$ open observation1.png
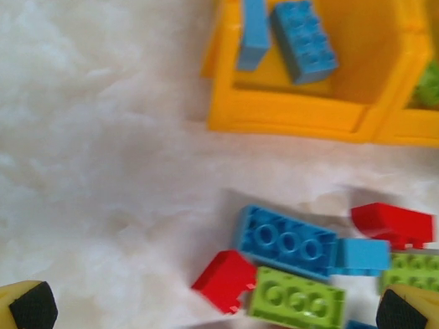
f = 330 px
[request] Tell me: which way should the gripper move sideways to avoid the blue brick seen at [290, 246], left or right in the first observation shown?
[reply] left
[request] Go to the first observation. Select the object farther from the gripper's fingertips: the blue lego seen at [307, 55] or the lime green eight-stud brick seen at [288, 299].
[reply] the blue lego
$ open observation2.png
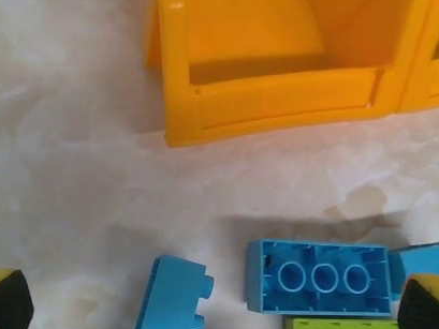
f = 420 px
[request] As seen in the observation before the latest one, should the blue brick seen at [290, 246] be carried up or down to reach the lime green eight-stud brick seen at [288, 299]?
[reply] down
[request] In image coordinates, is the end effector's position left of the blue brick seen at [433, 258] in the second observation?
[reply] yes
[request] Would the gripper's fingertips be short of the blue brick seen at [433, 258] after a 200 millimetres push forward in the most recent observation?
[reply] no
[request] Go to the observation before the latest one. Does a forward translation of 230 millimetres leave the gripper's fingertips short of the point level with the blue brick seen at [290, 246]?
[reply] no
